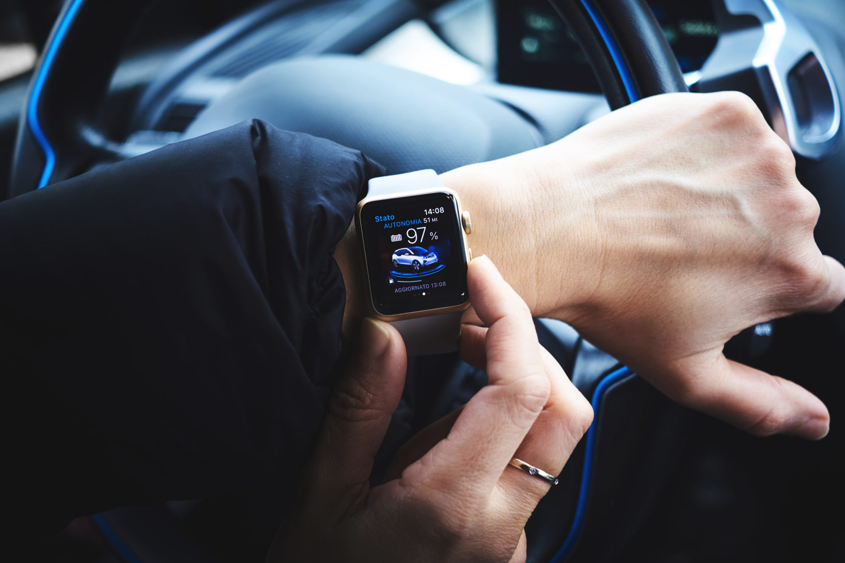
Length of the straight line joining the smartwatch at [416, 257] and the gold aluminum watch case at [367, 267]?
The distance is about 16 mm.
what is distance between the white silicone watch strap at [433, 324] and the silver ring with gemstone at [533, 470]
The distance is about 56 mm.
Which one is more in the foreground, the silver ring with gemstone or the white silicone watch strap at [433, 324]?
The silver ring with gemstone sits closer.
Range to the smartwatch?
Looks like 204 mm.
Find the depth of the gold aluminum watch case.
Around 202 mm.
